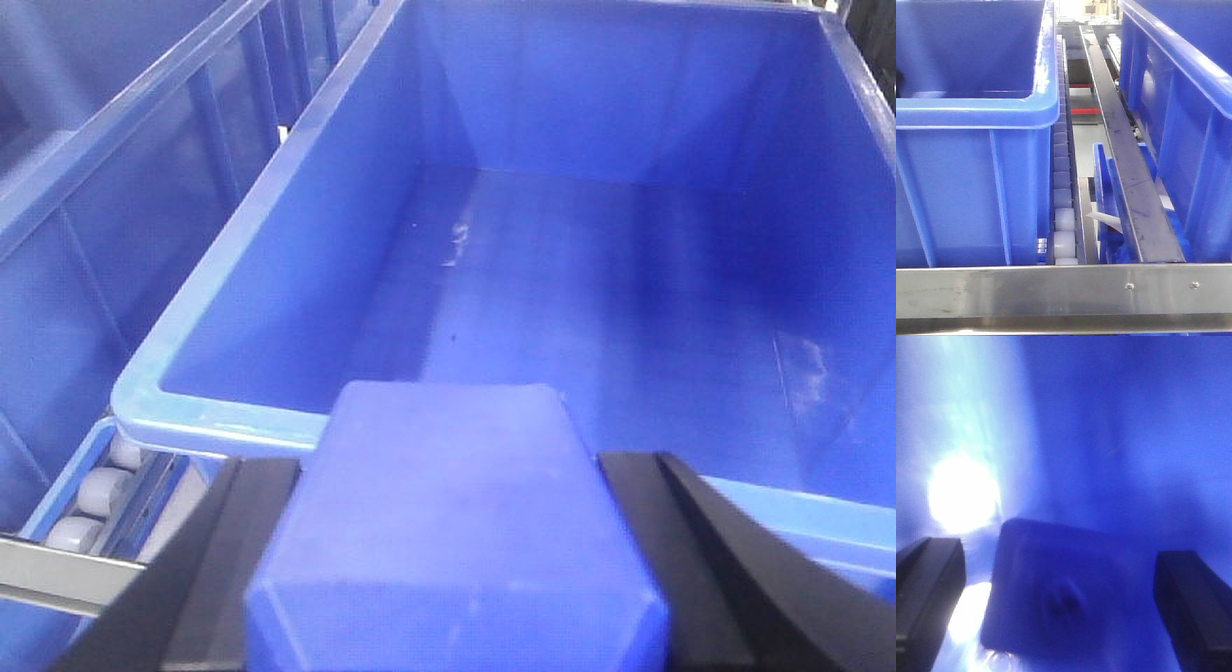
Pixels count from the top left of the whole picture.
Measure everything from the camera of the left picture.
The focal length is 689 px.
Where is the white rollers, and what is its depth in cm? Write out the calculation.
Location: (91, 489)
Edge pixels: (83, 478), (117, 498)
Apparent size = √((117 − 83)² + (498 − 478)²) = 39 px
True size ≈ 2.6 cm
Depth = focal length × true size ÷ apparent size = 689 × 2.6 ÷ 39 = 45.9 cm
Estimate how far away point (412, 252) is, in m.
0.59
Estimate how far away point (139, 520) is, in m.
0.44
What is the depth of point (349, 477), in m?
0.09
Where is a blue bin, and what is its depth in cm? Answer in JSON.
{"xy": [211, 408], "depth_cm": 27.2}
